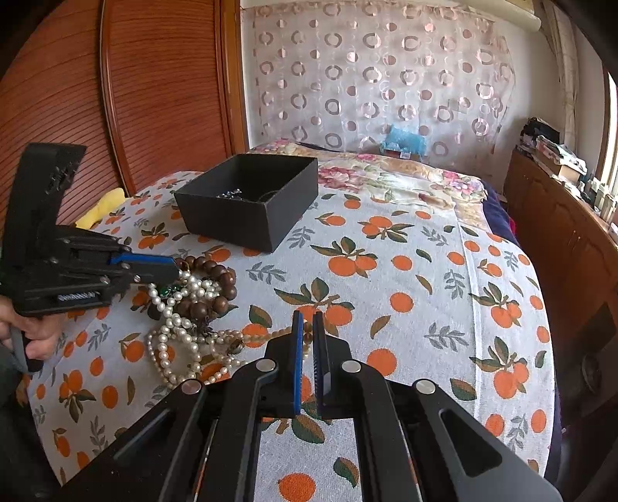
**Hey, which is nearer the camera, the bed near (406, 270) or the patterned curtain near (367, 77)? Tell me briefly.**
Closer: the bed

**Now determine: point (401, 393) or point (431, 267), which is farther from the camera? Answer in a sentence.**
Point (431, 267) is further away.

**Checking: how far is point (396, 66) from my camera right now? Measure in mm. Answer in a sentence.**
The camera is 1293 millimeters from point (396, 66).

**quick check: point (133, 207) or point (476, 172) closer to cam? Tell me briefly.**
Should be point (133, 207).

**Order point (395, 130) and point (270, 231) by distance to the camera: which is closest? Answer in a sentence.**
Point (270, 231) is nearer.

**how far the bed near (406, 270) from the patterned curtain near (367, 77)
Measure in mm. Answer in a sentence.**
It comes to 1956 millimeters.

